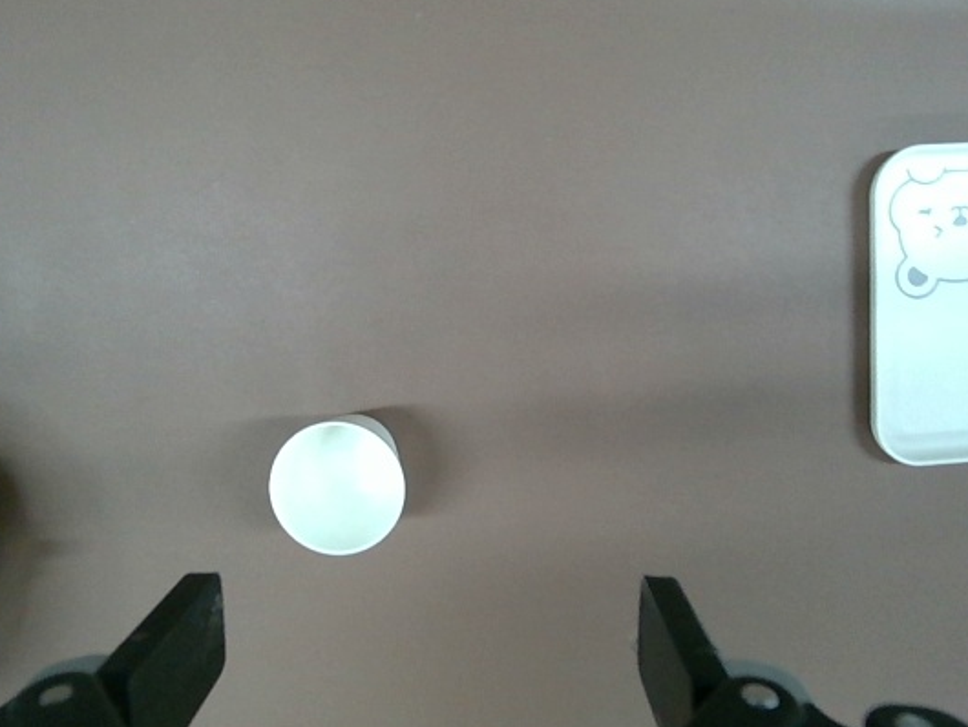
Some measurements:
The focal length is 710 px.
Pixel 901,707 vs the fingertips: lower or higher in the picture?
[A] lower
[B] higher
A
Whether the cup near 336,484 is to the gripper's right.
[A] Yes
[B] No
B
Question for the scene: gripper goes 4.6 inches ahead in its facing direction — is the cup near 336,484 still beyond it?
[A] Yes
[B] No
A
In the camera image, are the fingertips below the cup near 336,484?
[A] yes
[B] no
A
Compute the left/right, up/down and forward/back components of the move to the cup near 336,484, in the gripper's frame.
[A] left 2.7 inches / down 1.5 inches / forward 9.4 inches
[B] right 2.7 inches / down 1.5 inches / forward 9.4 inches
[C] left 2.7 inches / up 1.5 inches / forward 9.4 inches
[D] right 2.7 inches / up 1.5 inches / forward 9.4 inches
A
